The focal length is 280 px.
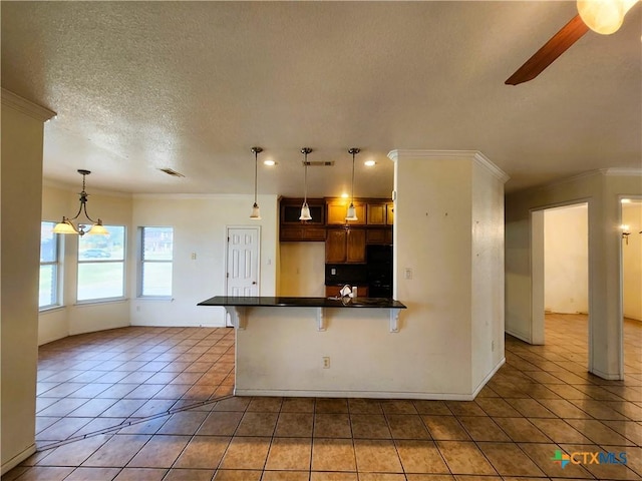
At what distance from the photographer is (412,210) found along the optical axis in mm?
2957

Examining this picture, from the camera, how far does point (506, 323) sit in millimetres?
5293

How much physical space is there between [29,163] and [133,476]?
2.30m

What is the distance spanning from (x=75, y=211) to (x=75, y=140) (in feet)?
9.43

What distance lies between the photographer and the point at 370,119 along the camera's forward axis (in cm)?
220

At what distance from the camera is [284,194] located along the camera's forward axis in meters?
5.38

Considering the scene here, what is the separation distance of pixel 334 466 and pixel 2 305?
2491 mm

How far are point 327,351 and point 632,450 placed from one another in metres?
2.51

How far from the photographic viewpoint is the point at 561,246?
23.3 feet

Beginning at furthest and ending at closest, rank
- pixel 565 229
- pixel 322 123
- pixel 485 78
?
pixel 565 229
pixel 322 123
pixel 485 78

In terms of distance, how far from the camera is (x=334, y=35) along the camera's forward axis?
1340mm

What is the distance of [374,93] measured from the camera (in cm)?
182

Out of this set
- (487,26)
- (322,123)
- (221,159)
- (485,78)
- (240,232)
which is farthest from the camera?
(240,232)

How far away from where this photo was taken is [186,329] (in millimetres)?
5406

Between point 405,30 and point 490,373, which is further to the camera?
point 490,373

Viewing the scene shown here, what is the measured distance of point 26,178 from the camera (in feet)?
6.61

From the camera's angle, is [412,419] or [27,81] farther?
[412,419]

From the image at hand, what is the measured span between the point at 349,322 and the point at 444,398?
1228mm

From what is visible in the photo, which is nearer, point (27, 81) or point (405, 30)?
point (405, 30)

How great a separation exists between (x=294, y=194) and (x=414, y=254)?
298cm

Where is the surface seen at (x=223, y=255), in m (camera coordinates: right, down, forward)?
(-1.92, 0.28, 5.55)

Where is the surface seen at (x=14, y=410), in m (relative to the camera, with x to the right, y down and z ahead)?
(-2.08, 1.16, 1.93)

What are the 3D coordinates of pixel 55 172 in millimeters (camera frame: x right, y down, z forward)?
(-3707, -946, 3959)
